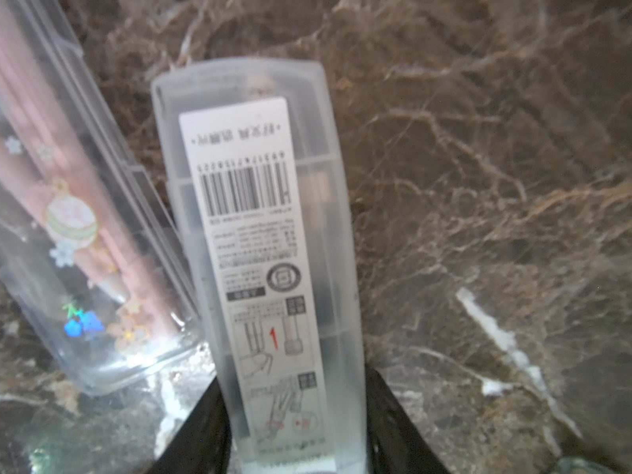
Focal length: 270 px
What's the range from the camera to the spot at pixel (591, 120)? A rough figure will do. The camera is 9 cm from the spot at pixel (591, 120).
The spot at pixel (591, 120) is how far from the spot at pixel (198, 397)? A rough figure will do. They're about 16 cm apart.
The spot at pixel (500, 277) — depth? A rough figure will do. Roughly 10 cm from the viewpoint.
